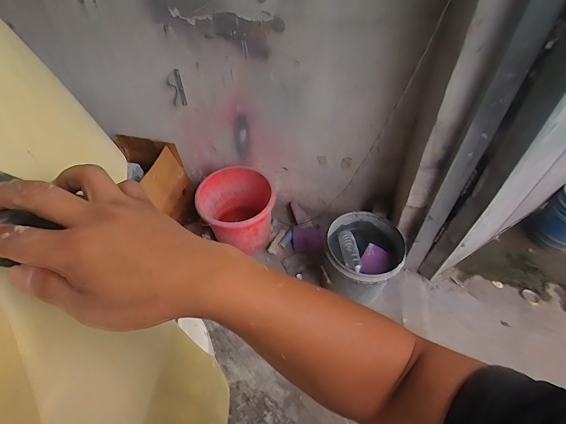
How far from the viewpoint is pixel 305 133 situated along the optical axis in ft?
4.703

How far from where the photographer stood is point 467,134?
992 millimetres

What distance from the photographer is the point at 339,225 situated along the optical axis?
136.0cm

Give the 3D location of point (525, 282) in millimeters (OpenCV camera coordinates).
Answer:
(1355, 394, 1773)

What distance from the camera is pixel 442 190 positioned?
1196 millimetres

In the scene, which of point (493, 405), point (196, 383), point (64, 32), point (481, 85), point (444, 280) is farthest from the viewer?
point (444, 280)

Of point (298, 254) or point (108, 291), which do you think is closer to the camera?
point (108, 291)

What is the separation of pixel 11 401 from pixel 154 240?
0.156 metres

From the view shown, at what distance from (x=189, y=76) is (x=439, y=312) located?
5.071ft

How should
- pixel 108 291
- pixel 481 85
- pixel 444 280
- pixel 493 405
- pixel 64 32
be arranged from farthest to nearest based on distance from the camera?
pixel 444 280 > pixel 64 32 > pixel 481 85 > pixel 493 405 > pixel 108 291

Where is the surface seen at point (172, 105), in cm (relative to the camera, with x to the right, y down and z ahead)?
(-51.1, -49.2, 146.3)

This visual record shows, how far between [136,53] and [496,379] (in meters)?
1.543

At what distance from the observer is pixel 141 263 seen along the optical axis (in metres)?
0.196

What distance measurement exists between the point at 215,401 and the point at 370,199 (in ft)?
4.139

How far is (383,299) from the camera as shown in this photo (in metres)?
1.496

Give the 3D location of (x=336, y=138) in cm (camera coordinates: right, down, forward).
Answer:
(25.5, -34.9, 150.4)

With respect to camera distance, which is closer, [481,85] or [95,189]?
[95,189]

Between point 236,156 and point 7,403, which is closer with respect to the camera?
point 7,403

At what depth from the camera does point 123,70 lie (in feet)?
4.528

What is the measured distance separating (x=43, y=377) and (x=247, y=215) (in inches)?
63.86

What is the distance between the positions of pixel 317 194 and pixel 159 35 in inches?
40.55

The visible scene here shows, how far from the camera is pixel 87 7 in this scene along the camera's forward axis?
1.215 metres

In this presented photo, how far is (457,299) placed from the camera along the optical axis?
1577 mm
